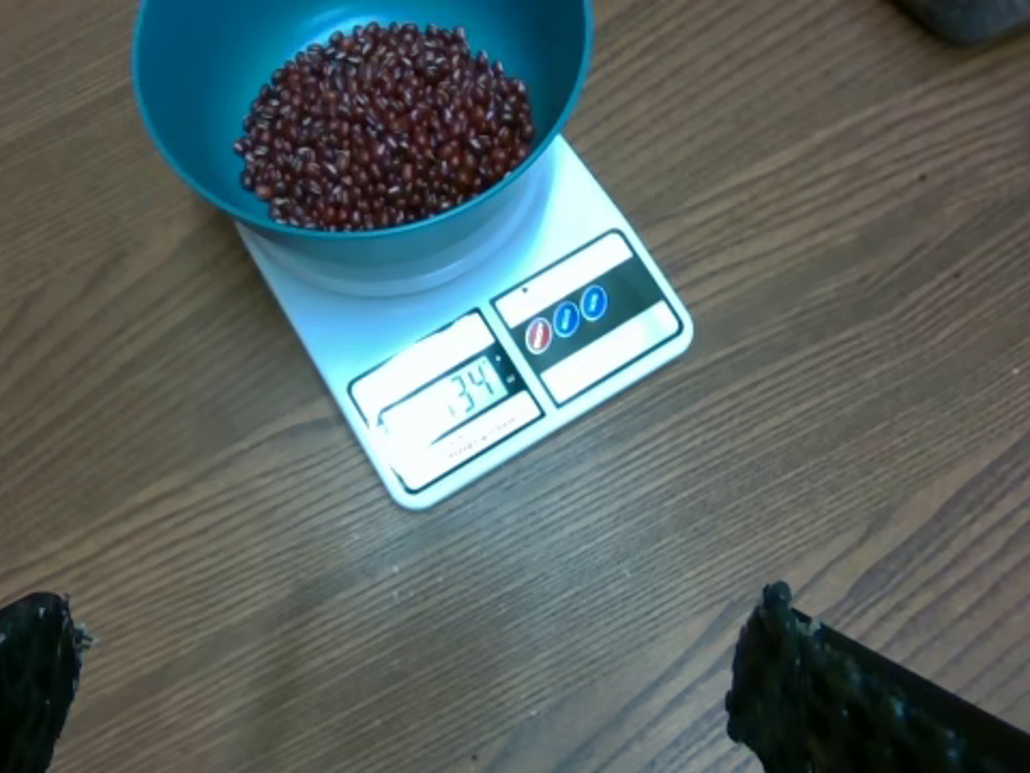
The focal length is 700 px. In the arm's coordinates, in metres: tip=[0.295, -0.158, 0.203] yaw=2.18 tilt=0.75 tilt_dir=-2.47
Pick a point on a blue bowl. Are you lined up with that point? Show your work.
Blue bowl: pixel (211, 46)
Where the gripper would land if lowered straight down: (442, 610)
Offset right in the image: about -0.096 m
Offset up in the image: about 0.226 m
Image right, in the arm's axes = (cos(yaw), sin(yaw)) = (cos(2.18), sin(2.18)) = (-0.572, 0.820)
Image up, in the arm's axes = (-sin(yaw), cos(yaw)) = (-0.820, -0.572)
Move = offset right * image right + offset up * image up = -0.096 * (-0.572, 0.820) + 0.226 * (-0.820, -0.572) = (-0.130, -0.208) m
New position = tip + move = (0.295, -0.158) + (-0.130, -0.208) = (0.165, -0.366) m
Length of the move = sqrt((-0.130)^2 + (-0.208)^2) = 0.245 m
Lined up (within 0.02 m)? 0.245 >= 0.02, so no
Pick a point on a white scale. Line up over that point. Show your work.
White scale: pixel (468, 353)
Where the gripper would land if lowered straight down: (442, 610)
Offset right in the image: about 0.012 m
Offset up in the image: about 0.108 m
Image right, in the arm's axes = (cos(yaw), sin(yaw)) = (cos(2.18), sin(2.18)) = (-0.572, 0.820)
Image up, in the arm's axes = (-sin(yaw), cos(yaw)) = (-0.820, -0.572)
Move = offset right * image right + offset up * image up = 0.012 * (-0.572, 0.820) + 0.108 * (-0.820, -0.572) = (-0.095, -0.052) m
New position = tip + move = (0.295, -0.158) + (-0.095, -0.052) = (0.200, -0.210) m
Length of the move = sqrt((-0.095)^2 + (-0.052)^2) = 0.108 m
Already lined up (within 0.02 m)? 0.108 >= 0.02, so no
